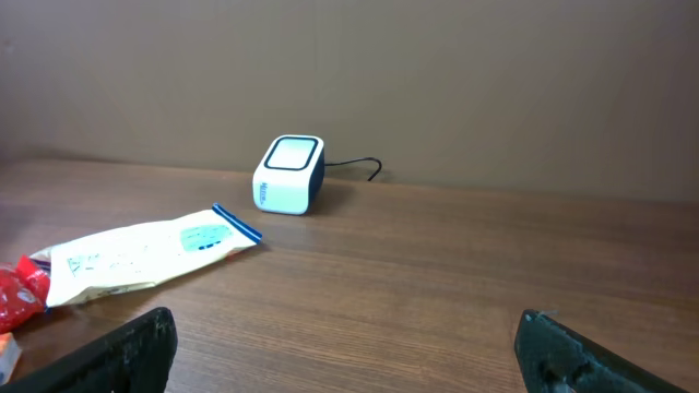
When laying out callouts, which side of the white pouch at (122, 260), right or left, is farther from the gripper?
left
Suppose the gripper grabbed at its current spot and missed the white pouch at (122, 260); from the camera's view, was the miss to the right or left of the white pouch at (122, 260)?
right
